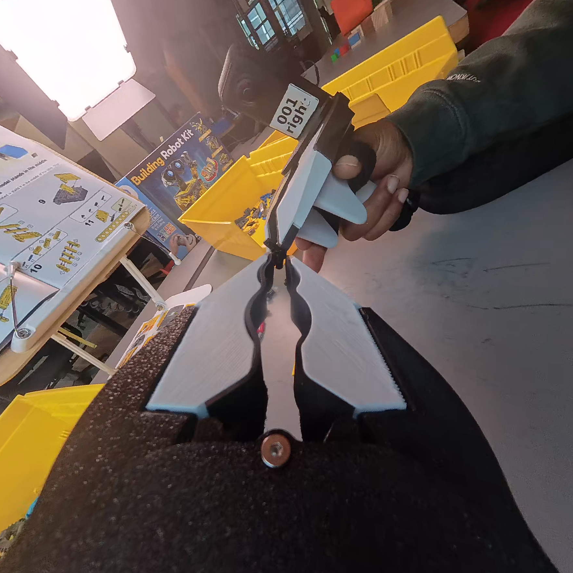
[request] If I'm looking through this camera, how far away is the surface at x=222, y=55? Measure in m. No need to be exact.
[reply] 2.75
[request] Is the distance from the camera to the surface at x=564, y=558 smaller than the distance from the camera to the surface at x=147, y=101? Write 1 for yes and 0 for no.
[reply] 1
[request] Tell me: the surface at x=137, y=271 or the surface at x=298, y=168, which is nearer the camera?
[reply] surface at x=298, y=168
[request] the depth at the surface at x=394, y=163? Measure in m. No need to be exact.
[reply] 0.21
[request] distance camera the surface at x=187, y=124
Measure in m. No need to be exact.
[reply] 0.65
[request] How far does the surface at x=222, y=55 sit from the surface at x=394, y=163? Measure in m. No need to be exact.
[reply] 3.55
[request] The surface at x=147, y=101 to the surface at x=187, y=124, how far? Measure in m. No need to be exact.
[reply] 0.11
